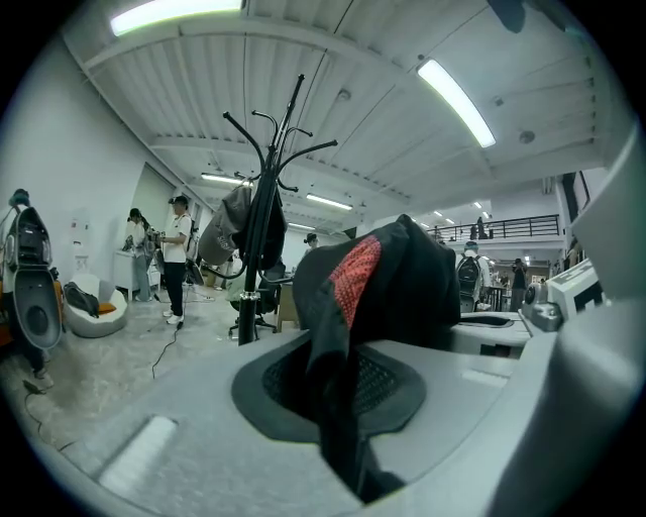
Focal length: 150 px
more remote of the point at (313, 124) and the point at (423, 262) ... The point at (313, 124)
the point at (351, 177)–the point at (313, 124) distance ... 131 centimeters
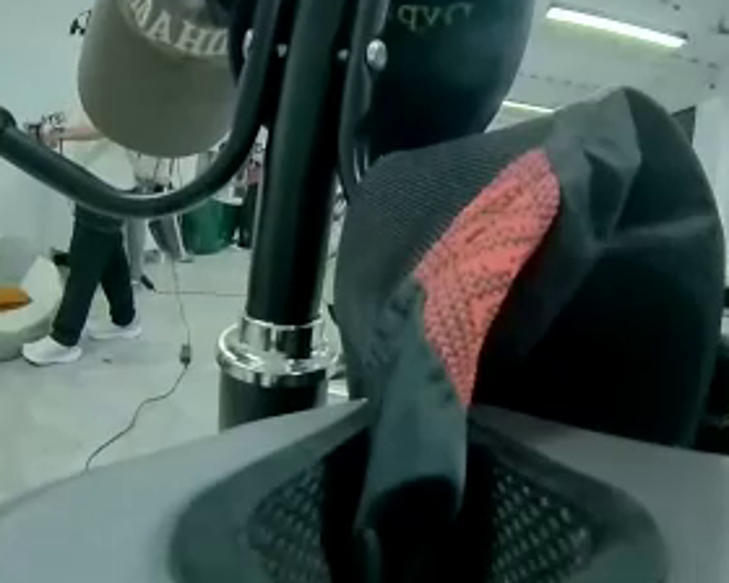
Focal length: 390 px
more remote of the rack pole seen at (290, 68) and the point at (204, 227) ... The point at (204, 227)
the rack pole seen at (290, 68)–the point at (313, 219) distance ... 6 centimeters
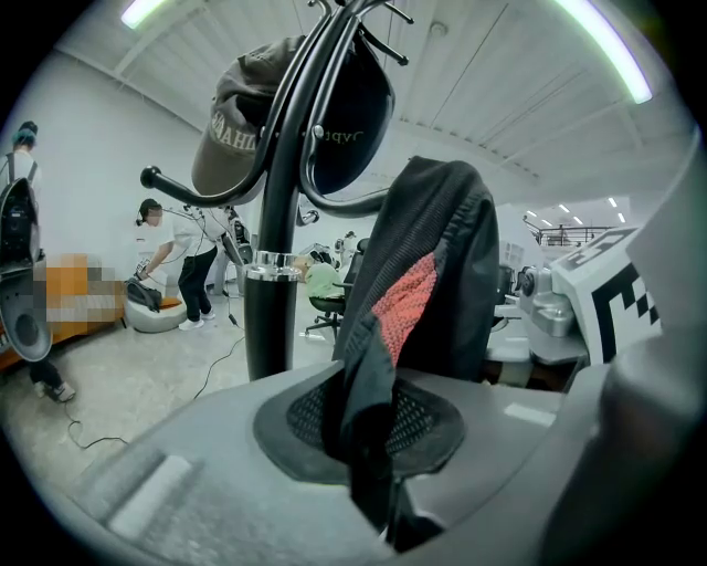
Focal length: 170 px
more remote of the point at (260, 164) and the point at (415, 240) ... The point at (260, 164)
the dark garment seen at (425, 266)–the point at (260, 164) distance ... 15 centimeters
